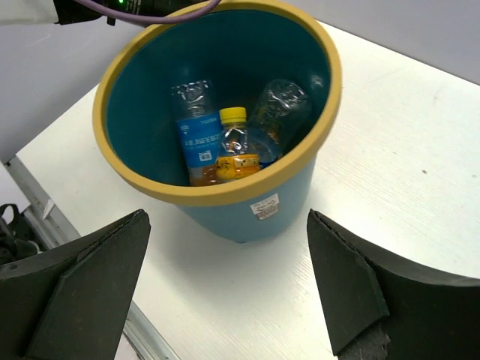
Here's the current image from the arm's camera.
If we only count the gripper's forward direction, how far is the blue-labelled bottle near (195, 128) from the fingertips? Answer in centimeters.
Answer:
The blue-labelled bottle near (195, 128) lies ahead of the gripper tips, along the gripper axis, by 20.8 cm.
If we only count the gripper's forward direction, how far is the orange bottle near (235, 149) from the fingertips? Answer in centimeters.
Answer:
The orange bottle near (235, 149) lies ahead of the gripper tips, along the gripper axis, by 18.1 cm.
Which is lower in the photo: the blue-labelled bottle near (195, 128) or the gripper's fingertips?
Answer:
The gripper's fingertips are lower in the photo.
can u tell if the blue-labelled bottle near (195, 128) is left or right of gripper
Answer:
In the photo, the blue-labelled bottle near (195, 128) is found to the left of the gripper.
